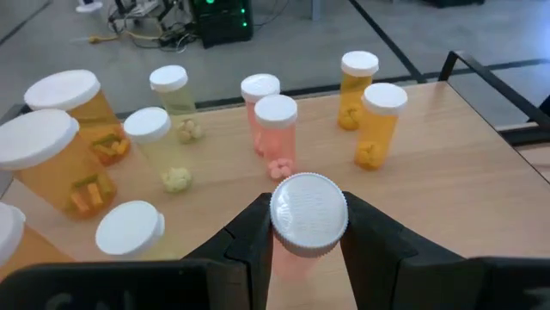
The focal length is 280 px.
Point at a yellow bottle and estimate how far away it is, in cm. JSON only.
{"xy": [384, 96], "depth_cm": 17.5}
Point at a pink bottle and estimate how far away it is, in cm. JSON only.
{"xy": [276, 108], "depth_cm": 17.1}
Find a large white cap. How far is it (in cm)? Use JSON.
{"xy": [308, 205], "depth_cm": 9.0}
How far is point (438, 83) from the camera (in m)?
0.284
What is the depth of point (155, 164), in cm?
18.5
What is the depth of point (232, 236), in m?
0.070
